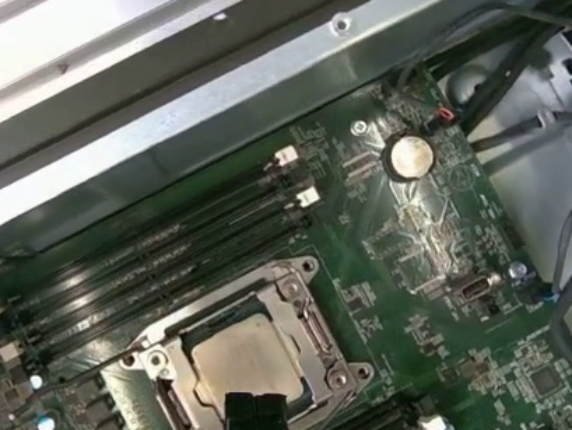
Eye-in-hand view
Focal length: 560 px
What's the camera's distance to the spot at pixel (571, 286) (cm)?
24.3cm
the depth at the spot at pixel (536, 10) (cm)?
26.1cm
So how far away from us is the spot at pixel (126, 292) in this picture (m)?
0.251m
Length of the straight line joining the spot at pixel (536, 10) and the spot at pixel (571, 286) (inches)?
4.8in
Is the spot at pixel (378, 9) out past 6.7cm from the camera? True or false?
true
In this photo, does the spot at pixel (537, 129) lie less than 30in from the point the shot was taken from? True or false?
true
